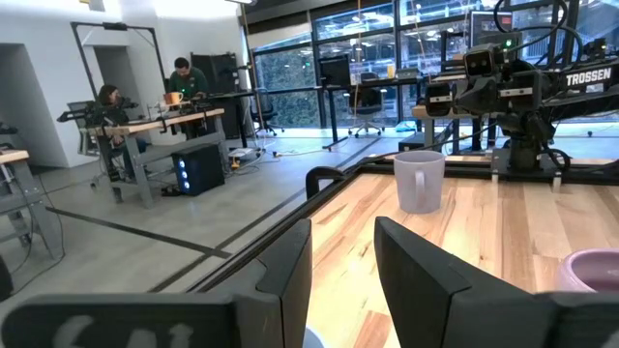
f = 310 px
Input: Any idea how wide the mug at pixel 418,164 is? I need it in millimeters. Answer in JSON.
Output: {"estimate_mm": 80}
